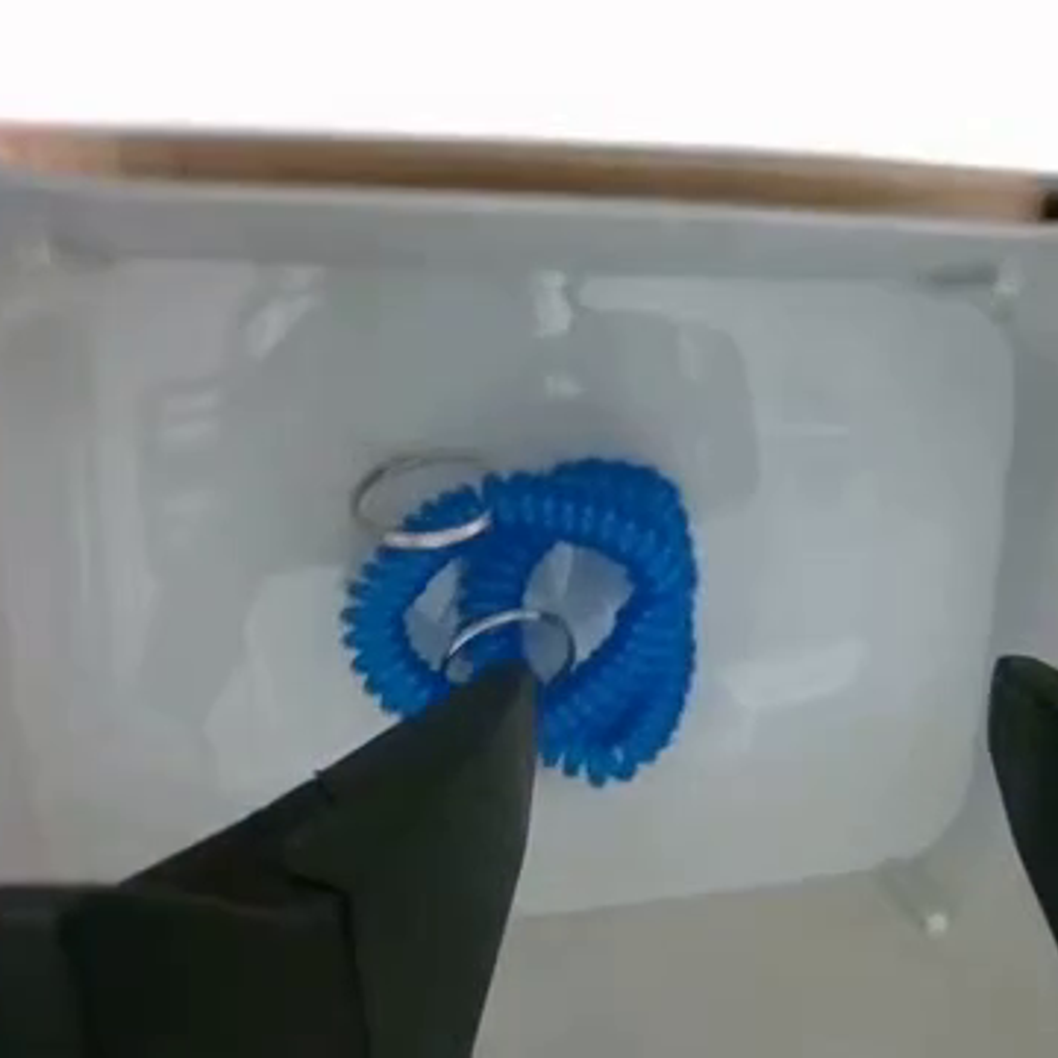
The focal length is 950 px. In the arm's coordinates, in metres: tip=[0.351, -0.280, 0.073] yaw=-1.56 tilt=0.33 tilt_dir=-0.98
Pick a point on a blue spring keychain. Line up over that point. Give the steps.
Blue spring keychain: at (530, 615)
Spot straight below the gripper: (641, 588)
Gap right in the picture ≈ -0.017 m
Gap up in the picture ≈ -0.005 m
Picture right, in the arm's axes = (cos(yaw), sin(yaw)) = (cos(-1.56), sin(-1.56)) = (0.011, -1.000)
Picture up, in the arm's axes = (-sin(yaw), cos(yaw)) = (1.000, 0.011)
Move = gap right * picture right + gap up * picture up = -0.017 * (0.011, -1.000) + (-0.005) * (1.000, 0.011) = (-0.005, 0.017) m
New position = tip + move = (0.351, -0.280) + (-0.005, 0.017) = (0.346, -0.263) m
Length of the move = sqrt((-0.005)^2 + 0.017^2) = 0.018 m
Lined up already (within 0.02 m)? 0.018 < 0.02, so yes
